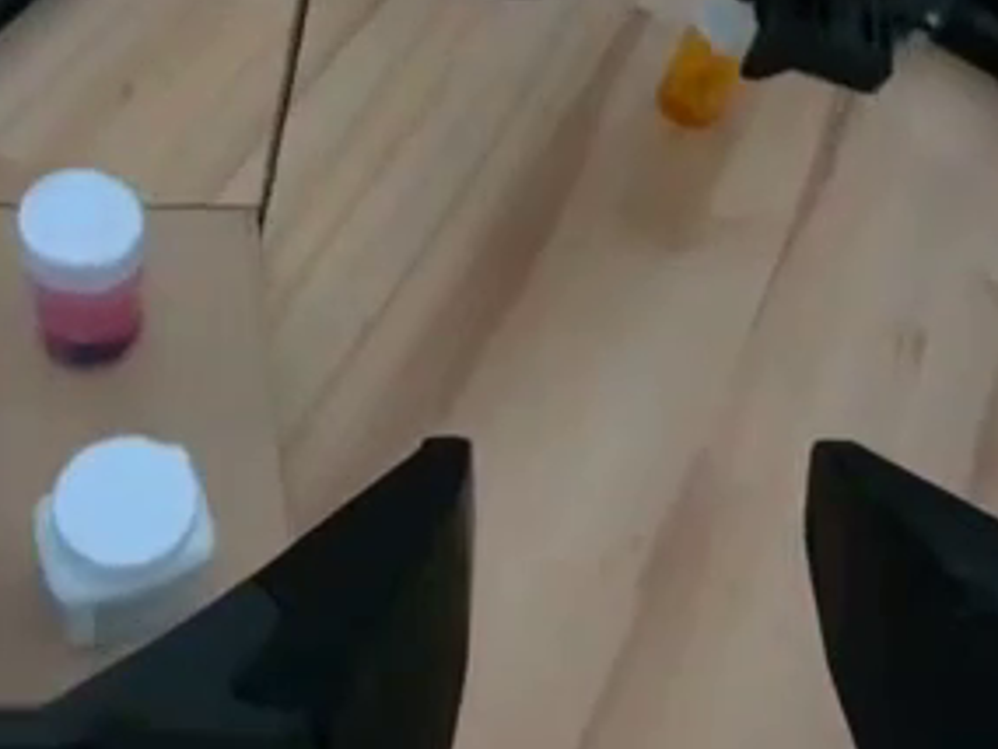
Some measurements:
what sideways direction should the pink-labelled bottle at (78,218) move in to be centred in the image horizontally? Answer in JSON.

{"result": "right"}

Do you think the pink-labelled bottle at (78,218) is too wide for the gripper fingers if they open to 25 mm? Answer in JSON.

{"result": true}

